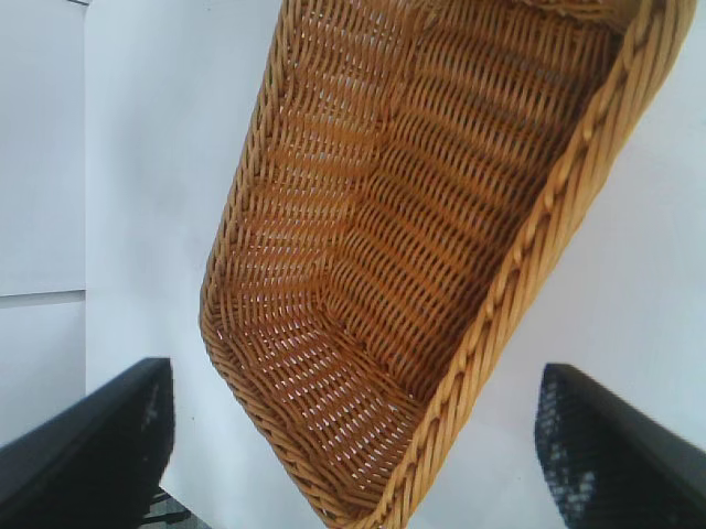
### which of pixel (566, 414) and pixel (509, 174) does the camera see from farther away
Pixel (509, 174)

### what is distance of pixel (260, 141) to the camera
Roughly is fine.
0.31 meters

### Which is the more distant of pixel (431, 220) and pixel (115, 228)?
Pixel (115, 228)

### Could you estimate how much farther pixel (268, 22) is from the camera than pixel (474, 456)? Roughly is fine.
0.13 meters

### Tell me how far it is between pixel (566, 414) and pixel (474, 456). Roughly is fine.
0.21 meters

